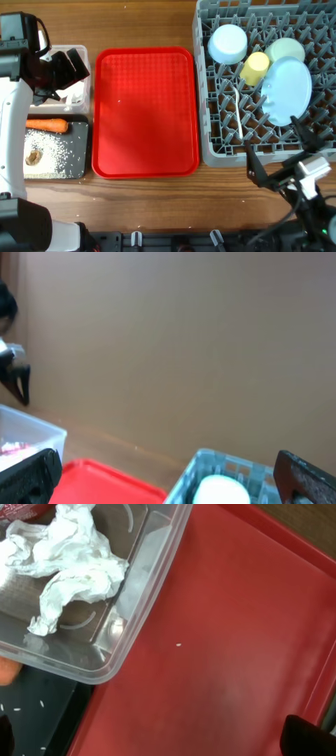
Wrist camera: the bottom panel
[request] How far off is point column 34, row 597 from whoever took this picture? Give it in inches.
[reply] From the viewpoint of this photo, point column 34, row 597 is 10.2 in away.
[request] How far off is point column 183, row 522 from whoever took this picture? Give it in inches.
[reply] From the viewpoint of this photo, point column 183, row 522 is 8.0 in away.
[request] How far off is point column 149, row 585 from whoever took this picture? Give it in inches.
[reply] From the viewpoint of this photo, point column 149, row 585 is 7.8 in away.
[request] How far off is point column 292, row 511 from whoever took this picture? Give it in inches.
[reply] From the viewpoint of this photo, point column 292, row 511 is 13.7 in away.
